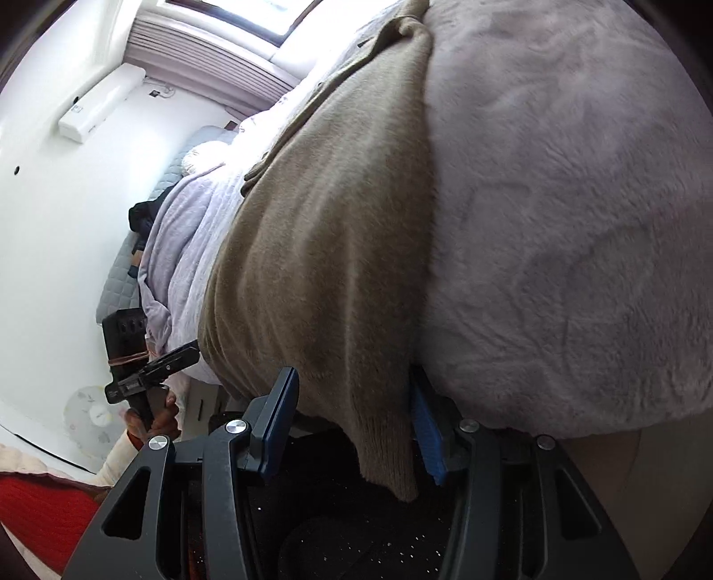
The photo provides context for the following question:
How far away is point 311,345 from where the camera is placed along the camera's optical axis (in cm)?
12.8

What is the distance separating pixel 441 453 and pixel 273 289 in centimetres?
11.5

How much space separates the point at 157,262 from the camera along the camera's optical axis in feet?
3.217

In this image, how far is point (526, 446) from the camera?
0.063 metres

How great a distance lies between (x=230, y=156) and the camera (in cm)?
129.2

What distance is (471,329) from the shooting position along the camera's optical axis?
0.279 feet

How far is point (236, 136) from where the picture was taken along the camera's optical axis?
1439 mm

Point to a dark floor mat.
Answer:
[357,544]

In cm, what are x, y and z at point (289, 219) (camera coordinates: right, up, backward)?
(-3.4, 4.8, -14.7)

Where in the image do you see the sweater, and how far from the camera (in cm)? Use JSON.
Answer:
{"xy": [329, 249], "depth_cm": 11.1}

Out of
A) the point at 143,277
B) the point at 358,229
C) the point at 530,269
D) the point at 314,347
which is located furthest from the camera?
the point at 143,277

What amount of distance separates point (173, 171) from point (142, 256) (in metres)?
0.736

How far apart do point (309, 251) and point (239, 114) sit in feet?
8.522

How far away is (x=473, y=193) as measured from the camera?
0.253 feet

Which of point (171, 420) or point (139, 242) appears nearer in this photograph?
point (171, 420)

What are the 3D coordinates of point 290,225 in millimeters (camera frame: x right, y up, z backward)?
(-33, 43, -144)

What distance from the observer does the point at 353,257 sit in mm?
100

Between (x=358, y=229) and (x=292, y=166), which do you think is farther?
(x=292, y=166)

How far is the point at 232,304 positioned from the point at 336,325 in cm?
11.6
